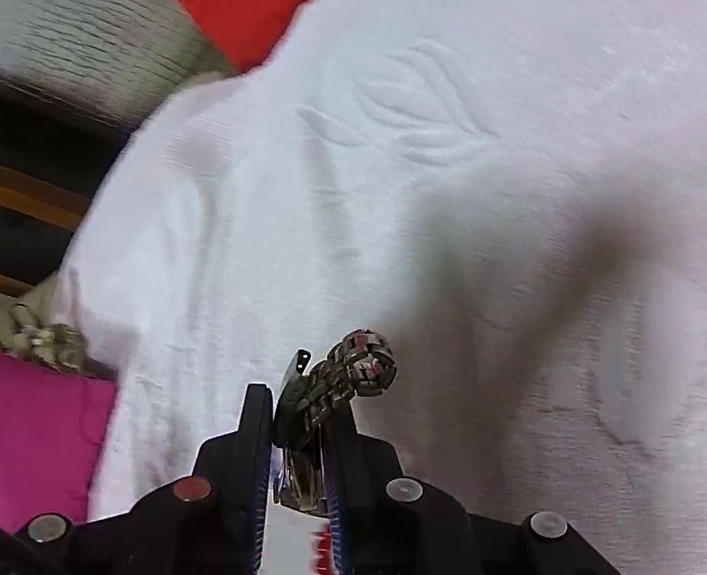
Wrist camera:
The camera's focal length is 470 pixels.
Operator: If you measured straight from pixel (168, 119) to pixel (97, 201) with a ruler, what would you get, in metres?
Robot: Roughly 0.228 meters in a straight line.
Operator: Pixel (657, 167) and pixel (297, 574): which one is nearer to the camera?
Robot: pixel (657, 167)
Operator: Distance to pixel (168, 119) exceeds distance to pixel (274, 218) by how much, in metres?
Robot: Estimated 0.198 meters.
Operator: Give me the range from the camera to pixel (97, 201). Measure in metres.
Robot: Depth: 0.667 meters.
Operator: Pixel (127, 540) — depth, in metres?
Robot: The depth is 0.061 meters.
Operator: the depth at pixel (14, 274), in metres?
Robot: Pixel (14, 274) sits about 0.959 meters away.
